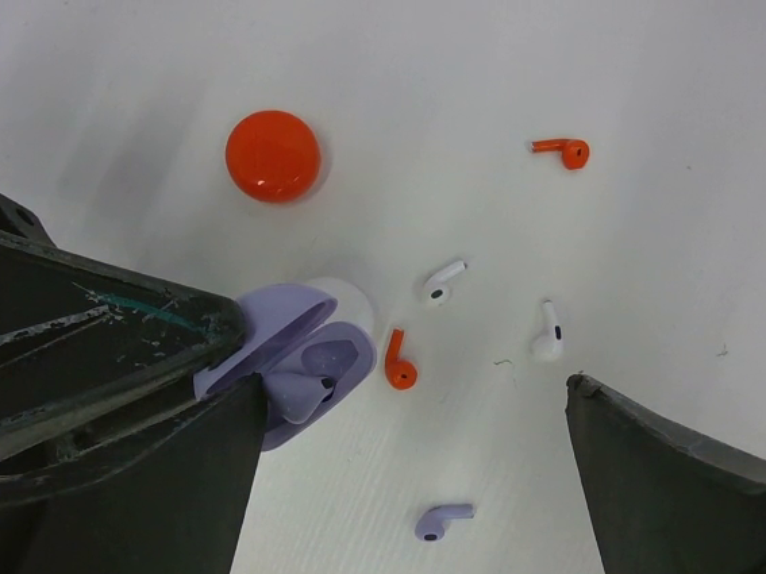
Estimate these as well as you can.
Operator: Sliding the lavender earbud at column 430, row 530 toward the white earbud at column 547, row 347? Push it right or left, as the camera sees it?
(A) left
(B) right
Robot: (B) right
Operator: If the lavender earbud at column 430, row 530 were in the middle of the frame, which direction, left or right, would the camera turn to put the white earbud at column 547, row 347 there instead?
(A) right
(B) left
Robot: (A) right
